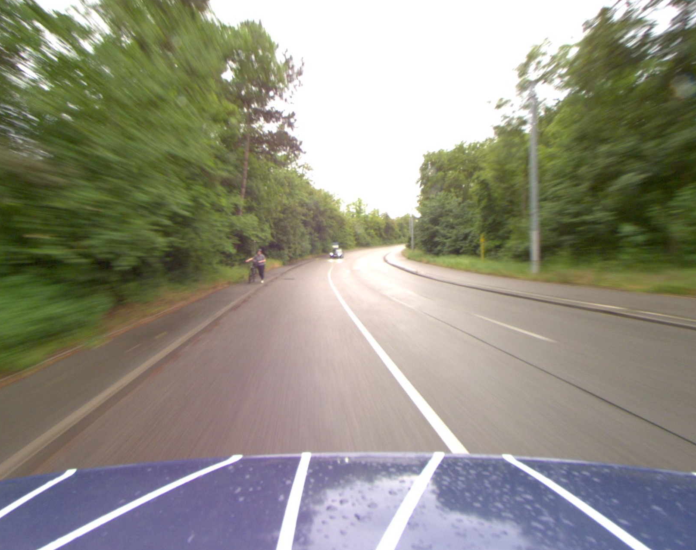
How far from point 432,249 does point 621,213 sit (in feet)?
91.8

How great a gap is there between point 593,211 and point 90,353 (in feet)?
64.3

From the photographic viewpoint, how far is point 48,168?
20.7 feet

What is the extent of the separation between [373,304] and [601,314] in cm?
573

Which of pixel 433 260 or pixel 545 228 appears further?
pixel 433 260

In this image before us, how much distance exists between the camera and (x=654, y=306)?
10.7 metres

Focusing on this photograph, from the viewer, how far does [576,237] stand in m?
18.7

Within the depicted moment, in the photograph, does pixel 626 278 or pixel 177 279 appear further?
pixel 626 278

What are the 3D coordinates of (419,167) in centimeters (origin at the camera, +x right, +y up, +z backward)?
(998, 1565, -5794)

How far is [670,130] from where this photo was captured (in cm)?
1516

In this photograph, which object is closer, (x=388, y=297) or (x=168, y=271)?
(x=168, y=271)

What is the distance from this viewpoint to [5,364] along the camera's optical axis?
14.8ft

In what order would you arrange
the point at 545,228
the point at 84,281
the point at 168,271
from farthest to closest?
the point at 545,228 > the point at 168,271 > the point at 84,281

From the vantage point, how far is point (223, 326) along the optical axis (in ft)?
28.6

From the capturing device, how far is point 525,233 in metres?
25.1

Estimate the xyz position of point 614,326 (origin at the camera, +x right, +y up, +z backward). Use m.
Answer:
(5.46, -1.04, -8.88)

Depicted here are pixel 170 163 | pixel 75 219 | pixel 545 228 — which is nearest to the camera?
pixel 75 219

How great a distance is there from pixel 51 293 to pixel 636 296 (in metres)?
14.8

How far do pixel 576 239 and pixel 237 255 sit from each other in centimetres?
1704

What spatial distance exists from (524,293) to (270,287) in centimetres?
1023

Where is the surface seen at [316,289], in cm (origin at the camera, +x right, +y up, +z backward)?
(-152, -63, -1763)

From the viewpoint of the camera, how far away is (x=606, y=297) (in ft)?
40.5

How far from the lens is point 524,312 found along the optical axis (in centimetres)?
1062
